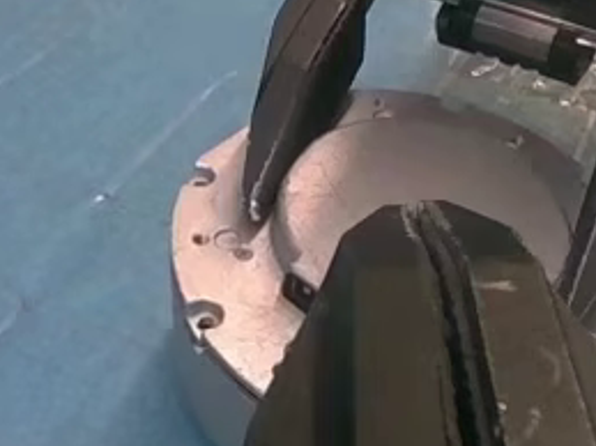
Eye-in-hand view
What's the range from the camera to the spot at column 304, row 265? Roughly is fine. Don't use digits. one hundred sixty-two millimetres
Does the camera see the spot at column 79, row 244 at a greater distance than the spot at column 353, row 102? Return a boolean. true
How far is the spot at column 79, row 235 from me, looking through this camera? Roughly is fine. Don't use digits. two hundred twenty-eight millimetres
the spot at column 525, row 155 further than 70 millimetres from cam
Return a boolean. true
The spot at column 81, row 219 is how far from the camera? Roughly is fine. Don't use digits. two hundred thirty-two millimetres
Distance from the spot at column 525, row 155 to the spot at column 403, row 182? Roughly is fine. Don't use digits. twenty-four millimetres
What distance is the spot at column 403, row 182 from the camera at? Roughly is fine. Don't use digits. one hundred seventy millimetres
Calculate the distance from the spot at column 79, row 235 to the spot at column 81, row 219. Roughly is fine. Don't use digits. six millimetres
